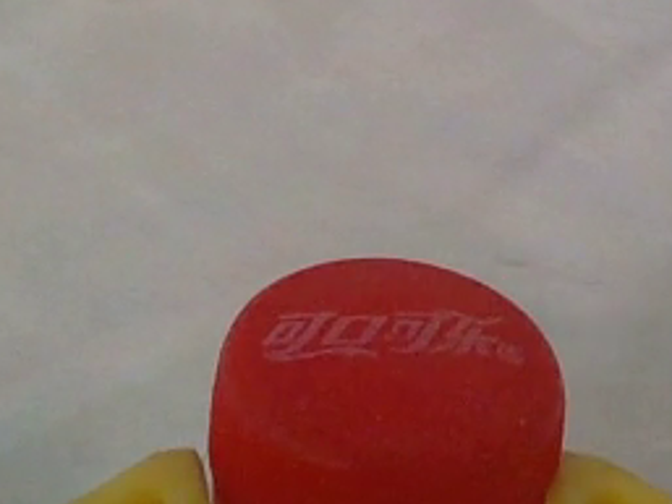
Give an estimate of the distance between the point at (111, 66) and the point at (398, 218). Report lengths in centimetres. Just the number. 8.9
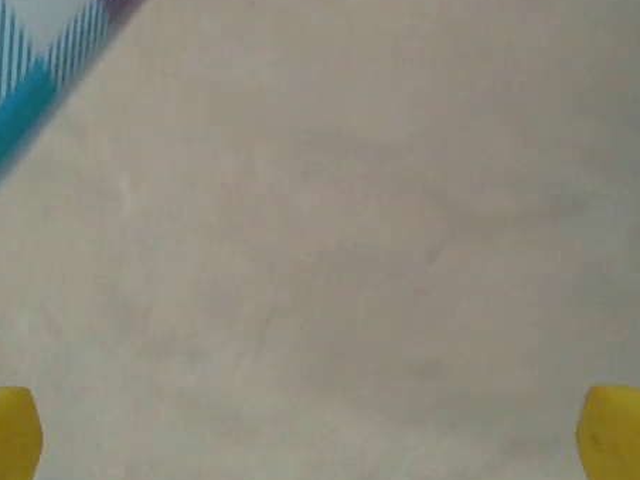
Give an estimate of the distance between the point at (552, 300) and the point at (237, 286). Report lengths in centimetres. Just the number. 15.0
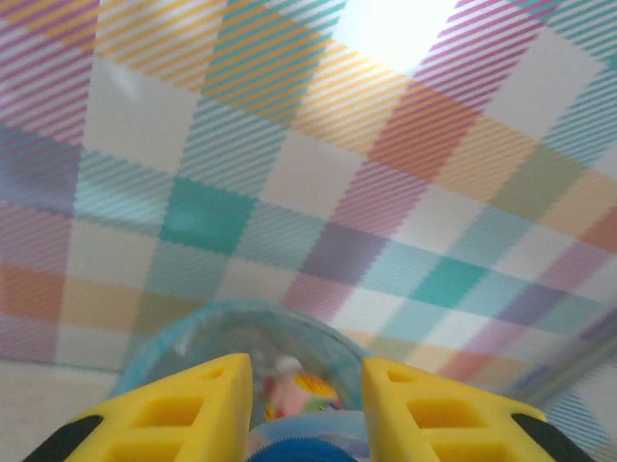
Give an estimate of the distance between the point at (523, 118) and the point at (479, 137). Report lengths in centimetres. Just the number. 4.7
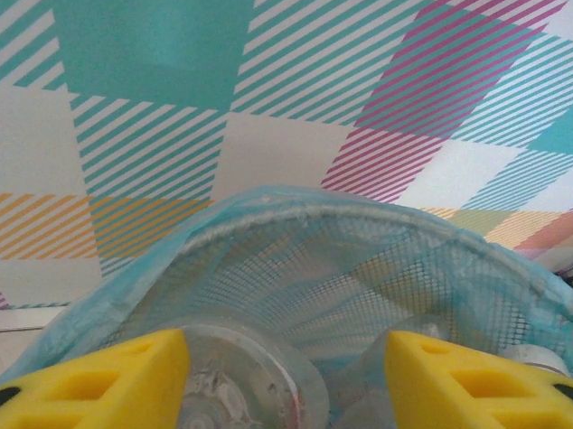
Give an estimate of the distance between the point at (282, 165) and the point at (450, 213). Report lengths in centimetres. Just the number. 21.6
